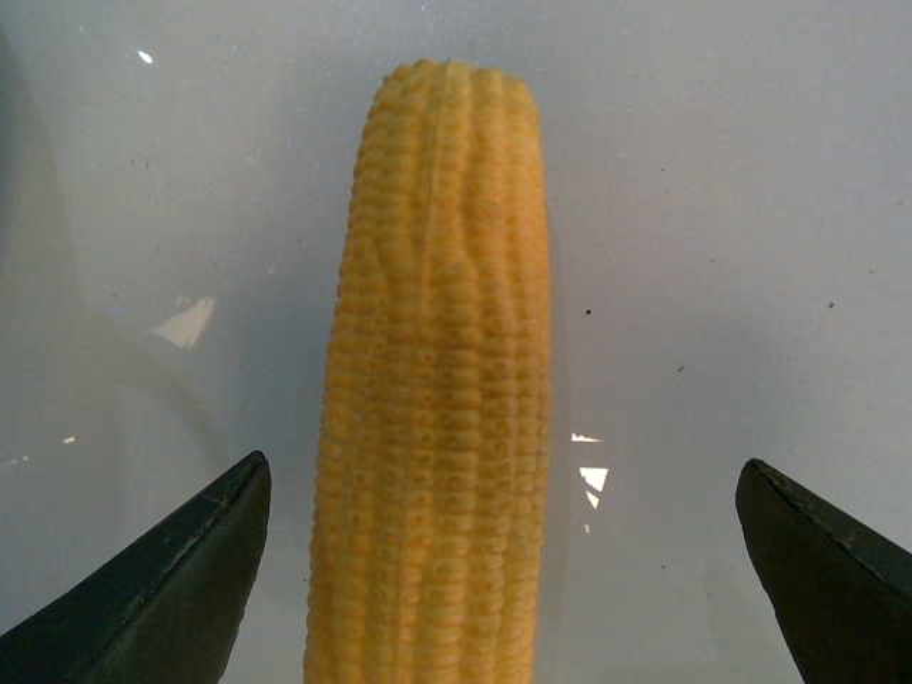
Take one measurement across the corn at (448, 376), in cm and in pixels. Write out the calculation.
Real span ≈ 4.6 cm
Endpoints: (325, 369), (548, 383)
Span in pixels = √((548 - 325)² + (383 - 369)²) = 223 px
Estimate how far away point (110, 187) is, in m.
0.163
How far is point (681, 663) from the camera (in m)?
0.154
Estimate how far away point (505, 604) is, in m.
0.109
